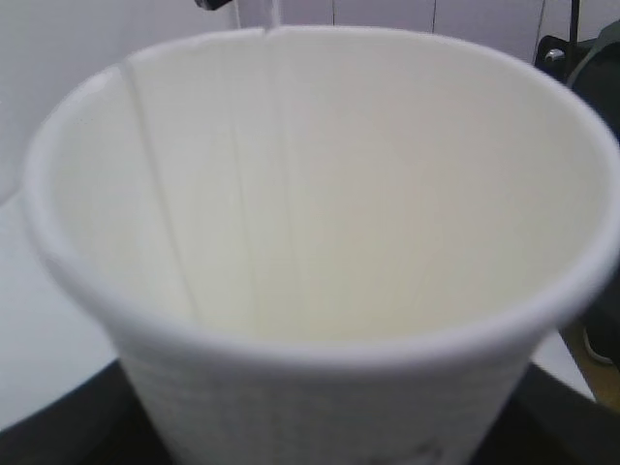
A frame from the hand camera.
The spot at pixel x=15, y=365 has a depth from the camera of 38.0 centimeters.
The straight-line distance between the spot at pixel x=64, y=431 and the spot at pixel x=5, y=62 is 64.1 centimeters.
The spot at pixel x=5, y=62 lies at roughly 57.1 centimeters from the camera.
